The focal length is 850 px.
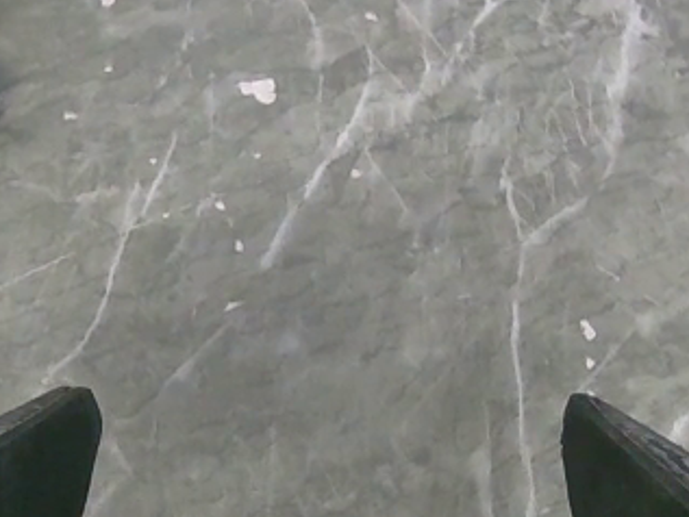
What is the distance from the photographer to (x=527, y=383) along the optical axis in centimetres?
24.9

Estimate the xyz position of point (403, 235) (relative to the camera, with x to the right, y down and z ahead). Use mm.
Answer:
(19, -7, 271)

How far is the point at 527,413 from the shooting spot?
0.244 metres

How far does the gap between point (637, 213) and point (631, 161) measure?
2.1cm

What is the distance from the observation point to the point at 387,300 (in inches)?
10.18

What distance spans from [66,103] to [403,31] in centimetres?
12.0

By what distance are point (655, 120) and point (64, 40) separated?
20.8 centimetres

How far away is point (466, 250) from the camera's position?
270mm

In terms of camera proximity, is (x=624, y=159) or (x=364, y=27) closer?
(x=624, y=159)

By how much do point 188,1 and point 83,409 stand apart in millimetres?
210

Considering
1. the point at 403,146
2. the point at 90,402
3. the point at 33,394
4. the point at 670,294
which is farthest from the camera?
the point at 403,146

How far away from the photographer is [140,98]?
0.950ft

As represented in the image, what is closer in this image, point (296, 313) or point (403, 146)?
point (296, 313)

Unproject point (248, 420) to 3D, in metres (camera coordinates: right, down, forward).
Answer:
(-0.027, 0.046, 0.237)

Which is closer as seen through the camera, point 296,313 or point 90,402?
point 90,402

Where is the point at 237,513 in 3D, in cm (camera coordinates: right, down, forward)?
(-2.8, 6.8, 22.4)

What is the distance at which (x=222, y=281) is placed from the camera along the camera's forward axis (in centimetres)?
25.8

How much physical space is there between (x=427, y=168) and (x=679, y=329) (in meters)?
0.095

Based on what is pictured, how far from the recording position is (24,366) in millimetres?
240

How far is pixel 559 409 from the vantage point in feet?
0.805

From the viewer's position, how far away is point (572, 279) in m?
0.267

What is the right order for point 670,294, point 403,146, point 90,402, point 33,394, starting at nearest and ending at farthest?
point 90,402, point 33,394, point 670,294, point 403,146

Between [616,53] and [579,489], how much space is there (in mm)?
222
